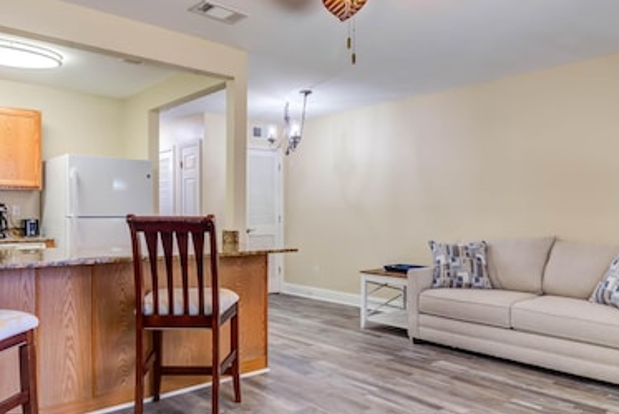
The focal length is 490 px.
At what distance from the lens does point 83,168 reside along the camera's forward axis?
4318 millimetres

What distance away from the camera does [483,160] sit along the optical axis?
4.77 meters

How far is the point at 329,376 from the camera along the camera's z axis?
329 centimetres

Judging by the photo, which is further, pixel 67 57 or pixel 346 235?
pixel 346 235

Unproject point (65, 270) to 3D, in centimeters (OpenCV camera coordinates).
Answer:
(-129, 33, 253)

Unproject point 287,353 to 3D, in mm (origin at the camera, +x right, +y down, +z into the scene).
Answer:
(-174, 1150, 3817)

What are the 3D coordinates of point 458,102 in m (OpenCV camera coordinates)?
(1.47, -1.03, 4.97)

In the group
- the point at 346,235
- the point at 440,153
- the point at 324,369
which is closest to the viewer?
the point at 324,369

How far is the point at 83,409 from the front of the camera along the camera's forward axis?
8.35ft

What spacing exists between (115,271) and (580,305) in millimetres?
3065

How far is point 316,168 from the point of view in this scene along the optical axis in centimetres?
642

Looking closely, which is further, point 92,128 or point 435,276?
point 92,128

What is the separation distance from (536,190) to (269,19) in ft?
9.04

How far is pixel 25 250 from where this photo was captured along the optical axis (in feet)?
9.29

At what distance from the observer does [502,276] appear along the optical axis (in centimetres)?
425

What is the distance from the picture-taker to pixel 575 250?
3.93 meters

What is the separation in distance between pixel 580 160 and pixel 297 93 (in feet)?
8.81

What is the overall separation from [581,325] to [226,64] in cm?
306

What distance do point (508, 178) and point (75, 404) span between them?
391 centimetres

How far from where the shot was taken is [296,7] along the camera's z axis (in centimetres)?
303

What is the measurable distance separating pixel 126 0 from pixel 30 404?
2.26 m

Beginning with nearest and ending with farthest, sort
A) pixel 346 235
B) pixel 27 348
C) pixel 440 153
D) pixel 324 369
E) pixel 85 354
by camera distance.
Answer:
1. pixel 27 348
2. pixel 85 354
3. pixel 324 369
4. pixel 440 153
5. pixel 346 235

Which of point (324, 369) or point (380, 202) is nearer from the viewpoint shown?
point (324, 369)
